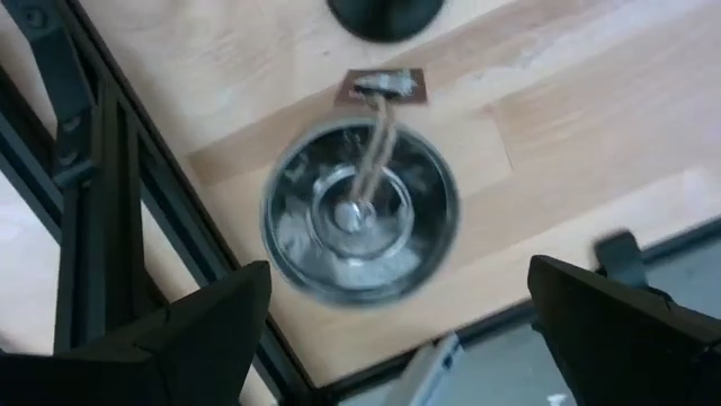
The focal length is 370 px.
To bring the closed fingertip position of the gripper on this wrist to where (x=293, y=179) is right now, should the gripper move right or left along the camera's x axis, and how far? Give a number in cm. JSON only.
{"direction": "left", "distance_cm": 3.6}

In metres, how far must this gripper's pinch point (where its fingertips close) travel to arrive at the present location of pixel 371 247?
0.03

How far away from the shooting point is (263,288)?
100mm

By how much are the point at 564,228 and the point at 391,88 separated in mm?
171

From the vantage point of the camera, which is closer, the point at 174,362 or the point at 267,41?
the point at 174,362

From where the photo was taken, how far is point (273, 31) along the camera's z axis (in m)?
0.20

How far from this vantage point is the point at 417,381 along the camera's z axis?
24.4 centimetres

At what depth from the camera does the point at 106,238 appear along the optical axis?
139 mm

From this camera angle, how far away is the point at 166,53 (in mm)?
196

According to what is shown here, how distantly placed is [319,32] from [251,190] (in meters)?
0.10

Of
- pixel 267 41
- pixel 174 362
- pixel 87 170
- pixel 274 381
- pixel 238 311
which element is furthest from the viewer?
pixel 274 381

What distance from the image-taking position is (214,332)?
0.07 m

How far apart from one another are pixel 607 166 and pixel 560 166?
3.2 centimetres

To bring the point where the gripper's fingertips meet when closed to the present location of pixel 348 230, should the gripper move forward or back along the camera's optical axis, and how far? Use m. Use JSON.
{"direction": "forward", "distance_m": 0.028}

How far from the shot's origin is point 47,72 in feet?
0.55

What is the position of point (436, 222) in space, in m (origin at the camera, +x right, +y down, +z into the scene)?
(0.028, 0.006, 0.140)

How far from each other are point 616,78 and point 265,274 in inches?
9.12

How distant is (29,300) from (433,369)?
268 millimetres

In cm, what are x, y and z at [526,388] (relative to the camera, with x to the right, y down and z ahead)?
(12.6, 14.0, 27.9)

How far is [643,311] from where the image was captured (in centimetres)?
6.8

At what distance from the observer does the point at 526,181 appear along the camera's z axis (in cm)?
23.0

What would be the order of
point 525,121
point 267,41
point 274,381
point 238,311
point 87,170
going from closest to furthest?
point 238,311, point 87,170, point 267,41, point 525,121, point 274,381

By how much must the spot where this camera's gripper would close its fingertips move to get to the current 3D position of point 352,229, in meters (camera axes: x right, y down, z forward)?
(-0.014, -0.010, 0.027)

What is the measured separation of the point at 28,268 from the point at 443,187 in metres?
0.26

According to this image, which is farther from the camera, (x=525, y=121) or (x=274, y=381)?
(x=274, y=381)

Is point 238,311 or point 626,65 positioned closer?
point 238,311

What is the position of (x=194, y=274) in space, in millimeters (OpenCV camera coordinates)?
(-100, 40, 214)
